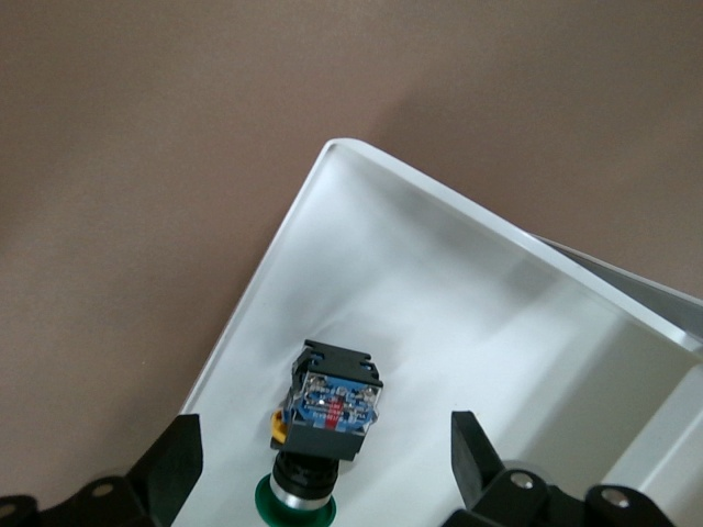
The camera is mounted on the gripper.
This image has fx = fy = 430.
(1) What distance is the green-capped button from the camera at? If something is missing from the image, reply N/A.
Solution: I'd estimate 19.2 cm.
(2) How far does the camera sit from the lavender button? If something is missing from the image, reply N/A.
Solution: N/A
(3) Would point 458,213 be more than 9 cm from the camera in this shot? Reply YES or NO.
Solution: YES
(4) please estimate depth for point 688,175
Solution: Roughly 28.5 cm from the viewpoint.
